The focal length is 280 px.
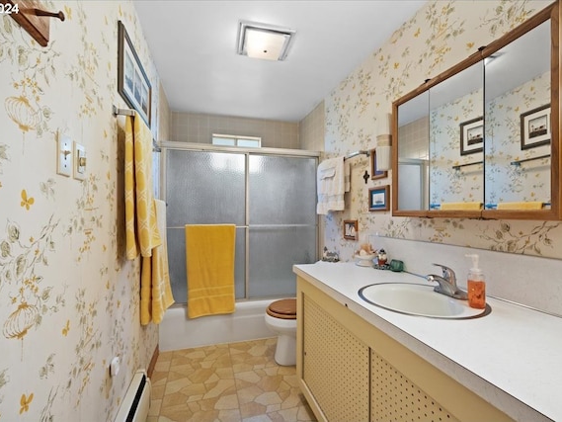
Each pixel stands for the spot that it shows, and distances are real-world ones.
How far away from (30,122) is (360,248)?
1.81 m

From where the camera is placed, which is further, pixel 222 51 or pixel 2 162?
pixel 222 51

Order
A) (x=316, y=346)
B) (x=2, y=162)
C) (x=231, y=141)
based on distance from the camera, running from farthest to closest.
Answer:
(x=231, y=141) → (x=316, y=346) → (x=2, y=162)

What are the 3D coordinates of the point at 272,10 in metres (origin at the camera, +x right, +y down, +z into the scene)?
(-0.05, -1.14, 1.59)

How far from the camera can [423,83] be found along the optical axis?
1.46m

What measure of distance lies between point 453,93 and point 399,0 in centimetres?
66

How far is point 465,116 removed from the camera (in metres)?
1.19

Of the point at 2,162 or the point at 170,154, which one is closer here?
the point at 2,162

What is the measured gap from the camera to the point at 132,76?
1541 mm

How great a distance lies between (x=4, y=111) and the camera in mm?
565

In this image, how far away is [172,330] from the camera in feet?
7.69

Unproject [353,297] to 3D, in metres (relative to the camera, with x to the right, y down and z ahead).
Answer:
(0.29, 0.34, 1.09)

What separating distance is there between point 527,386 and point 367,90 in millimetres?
1938

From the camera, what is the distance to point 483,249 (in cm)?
114

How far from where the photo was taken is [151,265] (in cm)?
172

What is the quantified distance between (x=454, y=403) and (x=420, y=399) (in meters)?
0.13

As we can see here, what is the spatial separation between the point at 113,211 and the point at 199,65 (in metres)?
1.51

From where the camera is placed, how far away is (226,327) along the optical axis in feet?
8.03

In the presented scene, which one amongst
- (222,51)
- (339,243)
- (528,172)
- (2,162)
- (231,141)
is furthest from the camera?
(231,141)

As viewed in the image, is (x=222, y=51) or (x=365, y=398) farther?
(x=222, y=51)

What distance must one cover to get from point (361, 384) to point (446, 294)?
0.49 metres

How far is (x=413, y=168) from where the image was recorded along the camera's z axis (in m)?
1.49

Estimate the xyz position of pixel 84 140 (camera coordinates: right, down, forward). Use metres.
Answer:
(-0.65, -0.23, 0.95)
